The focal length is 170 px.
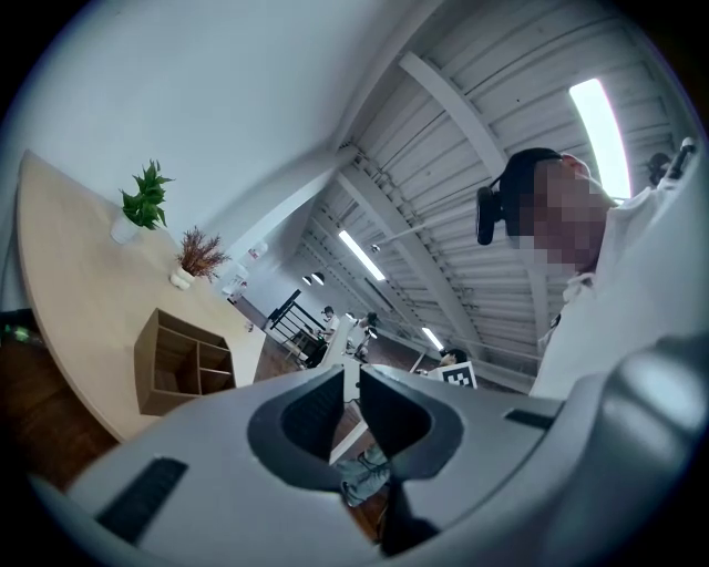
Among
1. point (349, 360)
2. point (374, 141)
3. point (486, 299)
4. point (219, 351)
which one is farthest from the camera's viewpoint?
point (486, 299)

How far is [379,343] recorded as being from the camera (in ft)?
15.07

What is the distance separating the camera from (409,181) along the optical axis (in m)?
1.83

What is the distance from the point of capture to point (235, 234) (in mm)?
1347

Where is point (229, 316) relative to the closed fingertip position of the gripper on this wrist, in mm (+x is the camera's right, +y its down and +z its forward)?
(-672, 123, 660)

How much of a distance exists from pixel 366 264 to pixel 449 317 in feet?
6.13

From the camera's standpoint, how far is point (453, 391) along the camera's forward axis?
0.06 metres

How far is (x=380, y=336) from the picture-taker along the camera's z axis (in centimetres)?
473.0

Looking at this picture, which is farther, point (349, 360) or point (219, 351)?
point (219, 351)

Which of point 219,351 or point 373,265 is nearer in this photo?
point 219,351

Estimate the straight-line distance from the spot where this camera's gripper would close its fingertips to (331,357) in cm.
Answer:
14.3

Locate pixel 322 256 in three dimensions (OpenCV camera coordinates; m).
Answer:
(-0.830, -0.721, 4.387)

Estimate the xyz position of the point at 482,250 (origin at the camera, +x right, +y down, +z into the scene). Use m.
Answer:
(1.664, -0.423, 1.846)

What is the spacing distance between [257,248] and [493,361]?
18.866 feet

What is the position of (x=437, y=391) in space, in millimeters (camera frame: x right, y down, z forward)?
(39, 51, 66)

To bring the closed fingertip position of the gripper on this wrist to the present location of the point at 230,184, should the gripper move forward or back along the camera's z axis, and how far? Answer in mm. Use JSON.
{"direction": "forward", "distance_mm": 909}

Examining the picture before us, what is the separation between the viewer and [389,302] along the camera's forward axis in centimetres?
446.2

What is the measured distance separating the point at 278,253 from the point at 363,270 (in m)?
2.21

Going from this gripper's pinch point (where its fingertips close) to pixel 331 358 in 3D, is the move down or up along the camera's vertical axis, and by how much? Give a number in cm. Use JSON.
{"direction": "down", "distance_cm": 5.7}

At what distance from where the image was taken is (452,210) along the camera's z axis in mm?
1751

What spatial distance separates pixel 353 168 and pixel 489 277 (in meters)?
2.47

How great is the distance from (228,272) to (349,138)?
2269mm

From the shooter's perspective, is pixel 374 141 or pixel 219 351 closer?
pixel 219 351

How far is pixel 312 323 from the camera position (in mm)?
3899

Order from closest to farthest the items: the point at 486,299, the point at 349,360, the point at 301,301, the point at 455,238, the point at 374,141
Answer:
1. the point at 349,360
2. the point at 374,141
3. the point at 455,238
4. the point at 486,299
5. the point at 301,301

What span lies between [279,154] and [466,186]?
1847 mm

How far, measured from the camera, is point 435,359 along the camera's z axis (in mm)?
4202
